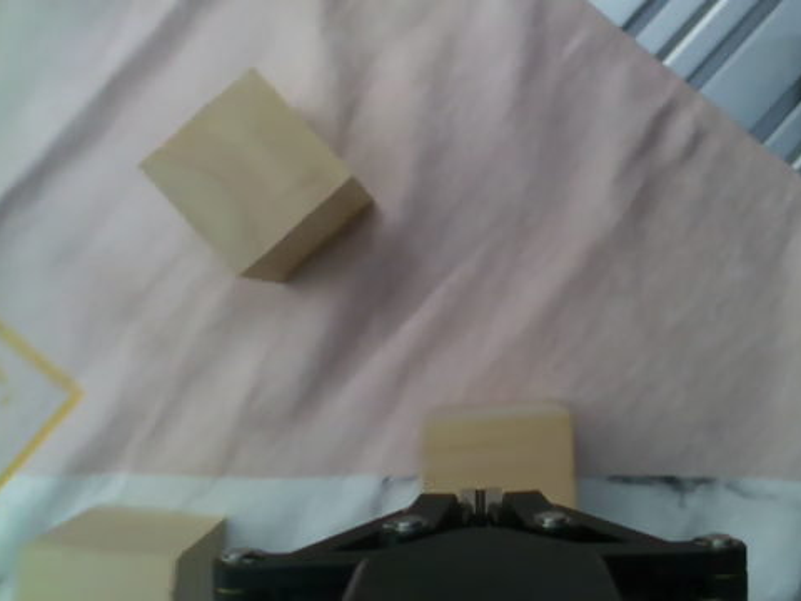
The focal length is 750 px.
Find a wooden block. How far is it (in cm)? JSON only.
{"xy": [246, 169], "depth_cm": 29.5}
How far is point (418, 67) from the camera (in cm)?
35.9
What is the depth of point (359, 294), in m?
0.354
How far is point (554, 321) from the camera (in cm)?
35.6
